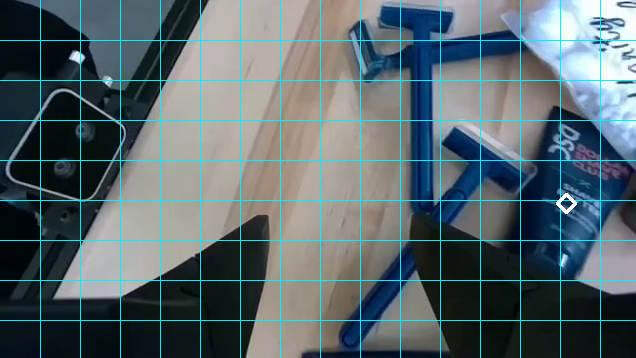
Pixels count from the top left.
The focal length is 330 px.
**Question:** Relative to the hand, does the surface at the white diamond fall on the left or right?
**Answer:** Right.

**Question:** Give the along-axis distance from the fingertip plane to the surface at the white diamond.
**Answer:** ~2.8 cm.

